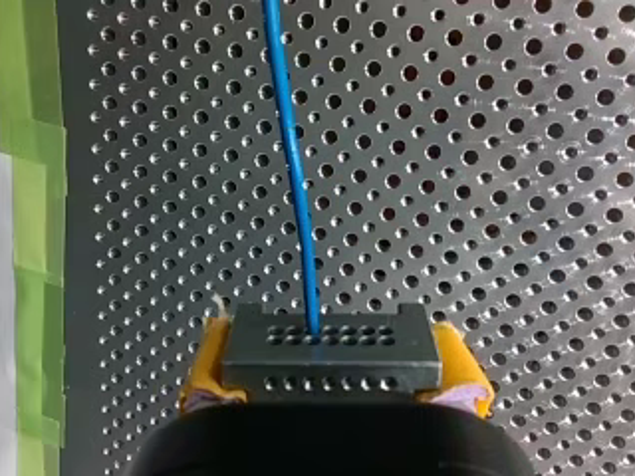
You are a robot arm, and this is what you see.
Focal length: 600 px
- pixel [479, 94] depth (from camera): 322 mm
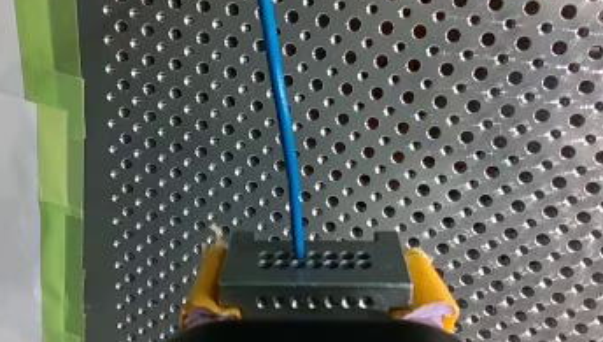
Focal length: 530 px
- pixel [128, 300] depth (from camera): 449 mm
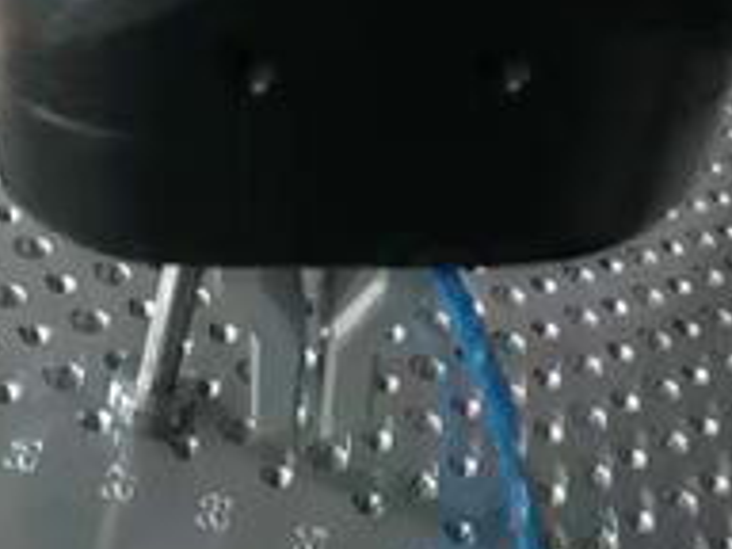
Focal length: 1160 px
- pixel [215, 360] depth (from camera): 261 mm
